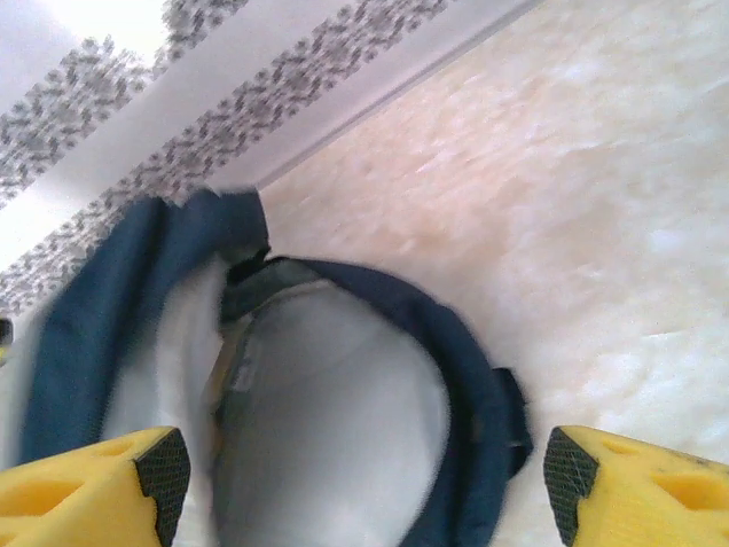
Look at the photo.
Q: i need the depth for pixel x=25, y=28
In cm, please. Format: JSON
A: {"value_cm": 45.3}
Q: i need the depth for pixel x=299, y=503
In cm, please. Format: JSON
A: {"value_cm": 31.6}
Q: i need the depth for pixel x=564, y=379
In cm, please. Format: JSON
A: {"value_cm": 29.7}
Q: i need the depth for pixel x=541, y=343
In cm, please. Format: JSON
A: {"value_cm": 31.7}
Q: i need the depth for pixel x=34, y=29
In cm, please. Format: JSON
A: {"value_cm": 45.5}
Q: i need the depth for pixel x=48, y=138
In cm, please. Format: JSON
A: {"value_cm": 53.7}
